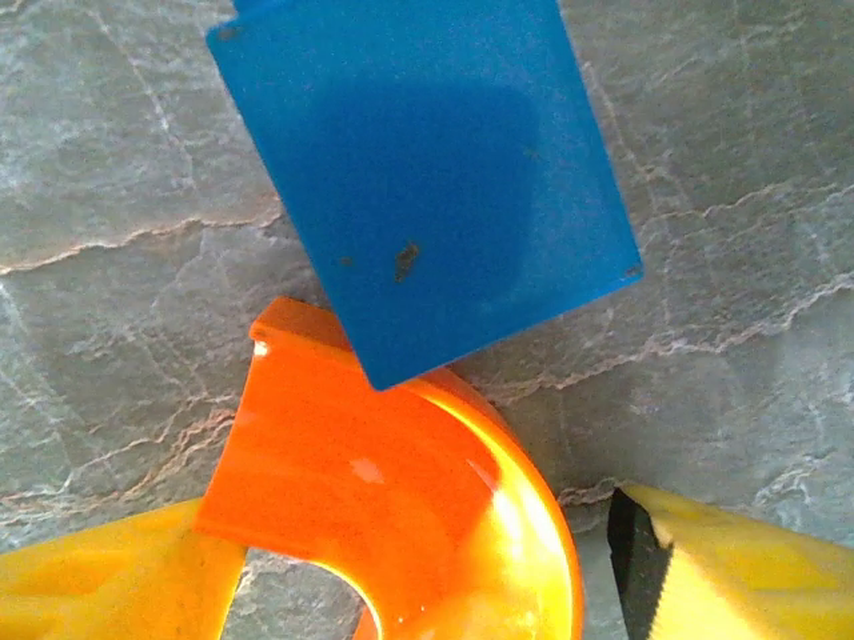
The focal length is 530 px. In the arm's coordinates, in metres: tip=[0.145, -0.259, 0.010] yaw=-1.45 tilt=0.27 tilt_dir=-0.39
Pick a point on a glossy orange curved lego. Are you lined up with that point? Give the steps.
Glossy orange curved lego: pixel (386, 508)
Spot straight below the gripper: (427, 515)
Offset right in the image: about -0.008 m
Offset up in the image: about 0.010 m
Image right, in the arm's axes = (cos(yaw), sin(yaw)) = (cos(-1.45), sin(-1.45)) = (0.121, -0.993)
Image up, in the arm's axes = (-sin(yaw), cos(yaw)) = (0.993, 0.121)
Move = offset right * image right + offset up * image up = -0.008 * (0.121, -0.993) + 0.010 * (0.993, 0.121) = (0.009, 0.009) m
Goal = tip + move = (0.145, -0.259) + (0.009, 0.009) = (0.154, -0.250) m
Distance to move = sqrt(0.009^2 + 0.009^2) = 0.013 m
Lined up (within 0.02 m)? 0.013 < 0.02, so yes
